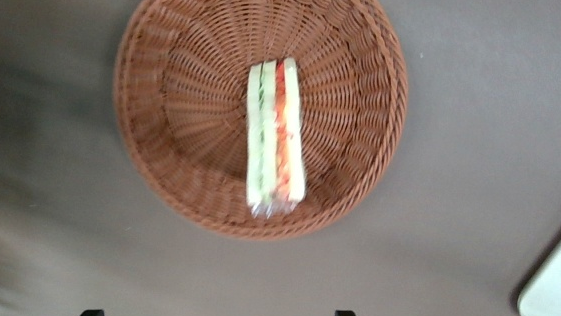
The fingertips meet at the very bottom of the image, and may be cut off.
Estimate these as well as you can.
Distance and direction, both horizontal and vertical, from the gripper's aim to the reddish-brown woven wicker basket at x=241, y=6? (in millimetres)
3 right and 200 up
Forward gap along the gripper's axis between gripper tips and the reddish-brown woven wicker basket at x=241, y=6? (in millimetres) Number only.
270
